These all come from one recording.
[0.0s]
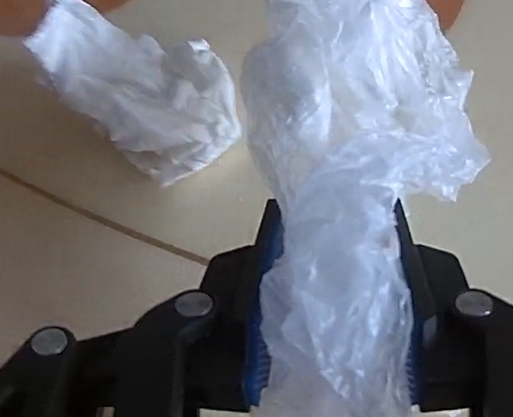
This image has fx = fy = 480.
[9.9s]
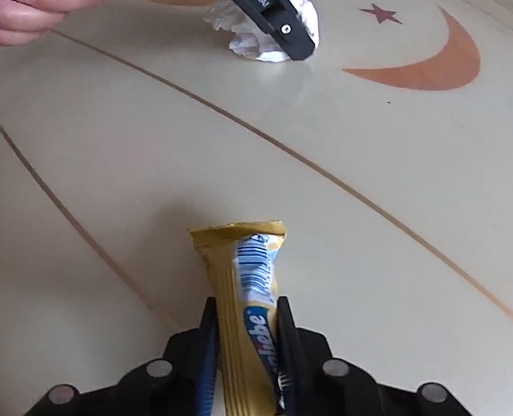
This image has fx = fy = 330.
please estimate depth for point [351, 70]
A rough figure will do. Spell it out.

twenty centimetres

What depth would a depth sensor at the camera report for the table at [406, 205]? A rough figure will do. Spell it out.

fifteen centimetres

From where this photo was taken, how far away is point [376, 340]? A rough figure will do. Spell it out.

twelve centimetres

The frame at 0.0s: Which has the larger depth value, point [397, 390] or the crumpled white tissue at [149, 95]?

the crumpled white tissue at [149, 95]

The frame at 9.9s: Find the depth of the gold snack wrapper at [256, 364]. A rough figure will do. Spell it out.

eight centimetres

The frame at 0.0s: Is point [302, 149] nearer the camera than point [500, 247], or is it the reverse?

point [302, 149]

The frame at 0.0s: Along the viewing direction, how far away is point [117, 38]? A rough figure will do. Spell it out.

seventeen centimetres

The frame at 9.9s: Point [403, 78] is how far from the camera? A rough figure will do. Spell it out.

twenty centimetres

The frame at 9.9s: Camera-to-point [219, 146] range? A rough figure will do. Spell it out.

seventeen centimetres

